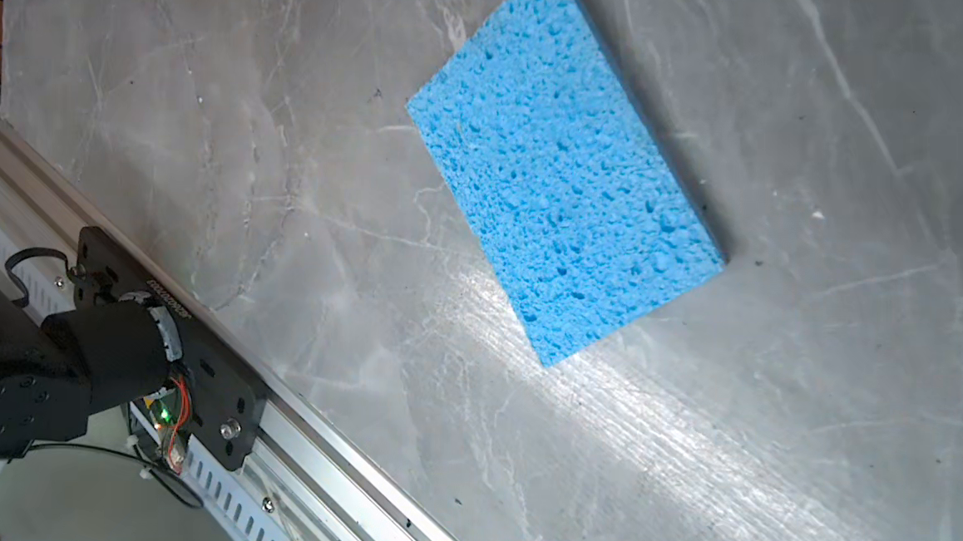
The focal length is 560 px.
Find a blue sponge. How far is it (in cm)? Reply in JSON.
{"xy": [597, 243], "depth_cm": 20.7}
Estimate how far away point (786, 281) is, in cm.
18.9
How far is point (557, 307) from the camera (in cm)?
22.0
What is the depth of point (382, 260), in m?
0.278
